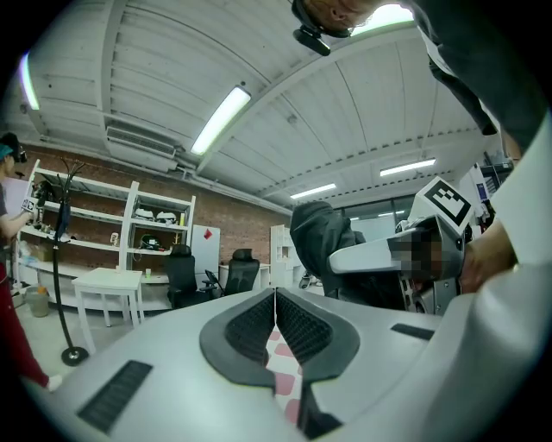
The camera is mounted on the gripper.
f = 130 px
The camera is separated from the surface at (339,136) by one hundred eighty-three centimetres.
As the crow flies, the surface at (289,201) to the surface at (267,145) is two hundred eighty-one centimetres.
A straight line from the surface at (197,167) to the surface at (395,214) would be five hundred fifty-three centimetres long.
